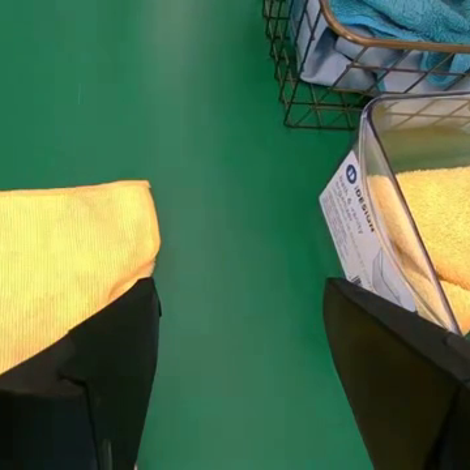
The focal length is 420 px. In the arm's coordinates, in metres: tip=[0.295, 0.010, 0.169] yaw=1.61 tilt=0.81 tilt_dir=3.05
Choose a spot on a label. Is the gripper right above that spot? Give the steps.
Label: at (371, 272)
Where the gripper would land: (176, 383)
Error right in the image: about 0.117 m
Error up in the image: about 0.063 m
Image right, in the arm's axes = (cos(yaw), sin(yaw)) = (cos(1.61), sin(1.61)) = (-0.039, 0.999)
Image up, in the arm's axes = (-sin(yaw), cos(yaw)) = (-0.999, -0.039)
Move = error right * image right + error up * image up = 0.117 * (-0.039, 0.999) + 0.063 * (-0.999, -0.039) = (-0.068, 0.114) m
New position = tip + move = (0.295, 0.010) + (-0.068, 0.114) = (0.227, 0.124) m
Length of the move = sqrt((-0.068)^2 + 0.114^2) = 0.133 m
Lined up (within 0.02 m)? 0.133 >= 0.02, so no
